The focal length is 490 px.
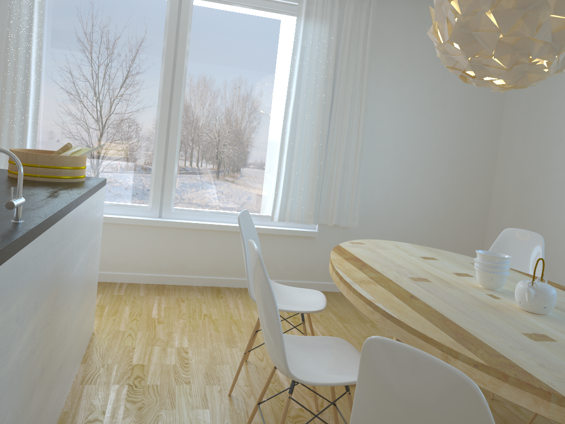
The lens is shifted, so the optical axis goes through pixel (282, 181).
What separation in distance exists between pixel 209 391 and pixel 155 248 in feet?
5.96

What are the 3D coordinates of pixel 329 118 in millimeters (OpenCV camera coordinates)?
(398, -531, 4171)

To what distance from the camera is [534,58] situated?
180 cm

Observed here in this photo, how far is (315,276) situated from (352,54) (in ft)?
6.48

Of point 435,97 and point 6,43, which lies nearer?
point 6,43

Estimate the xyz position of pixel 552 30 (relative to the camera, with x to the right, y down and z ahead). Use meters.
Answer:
(0.98, -0.54, 1.77)

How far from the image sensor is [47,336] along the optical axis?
5.65ft

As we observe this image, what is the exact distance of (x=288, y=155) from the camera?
4.13 metres

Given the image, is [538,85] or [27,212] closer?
[27,212]

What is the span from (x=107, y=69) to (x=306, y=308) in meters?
2.62

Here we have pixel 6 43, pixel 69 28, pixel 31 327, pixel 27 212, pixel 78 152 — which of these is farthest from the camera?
pixel 69 28

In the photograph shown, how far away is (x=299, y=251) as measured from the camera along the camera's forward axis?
4.33 metres

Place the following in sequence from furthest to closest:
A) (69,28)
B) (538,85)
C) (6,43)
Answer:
(538,85)
(69,28)
(6,43)

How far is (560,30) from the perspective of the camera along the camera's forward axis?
177cm

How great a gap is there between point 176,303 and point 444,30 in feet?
8.83

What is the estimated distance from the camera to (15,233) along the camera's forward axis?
131 centimetres

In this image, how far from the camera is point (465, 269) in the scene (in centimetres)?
256

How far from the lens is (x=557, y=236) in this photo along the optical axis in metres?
3.86

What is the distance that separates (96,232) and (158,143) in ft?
4.77

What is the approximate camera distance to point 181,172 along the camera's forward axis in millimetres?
4131

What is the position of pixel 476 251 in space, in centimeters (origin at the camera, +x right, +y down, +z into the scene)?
(88, 32, 221)

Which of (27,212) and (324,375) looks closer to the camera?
(27,212)

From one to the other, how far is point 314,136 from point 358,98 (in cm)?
52
